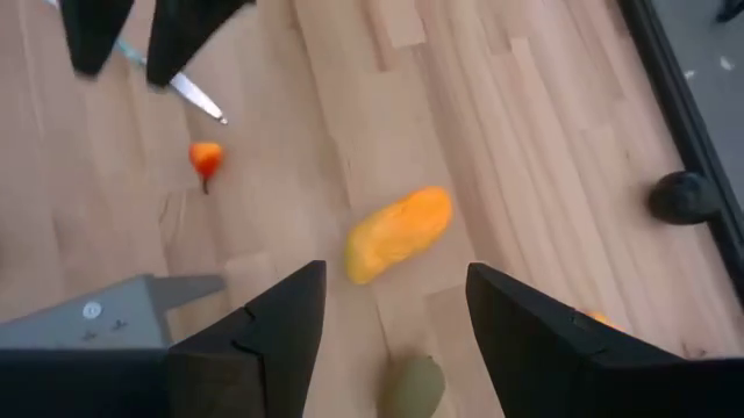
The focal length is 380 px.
1. Follow the gripper's pointing line: does it get within 3cm of the yellow oblong fruit at (399, 231)?
Options: Yes | No
No
2. Distance the end effector must still advance to draw level with the yellow oblong fruit at (399, 231)?
Options: 42.2cm | 82.3cm | 21.6cm | 160.5cm
21.6cm
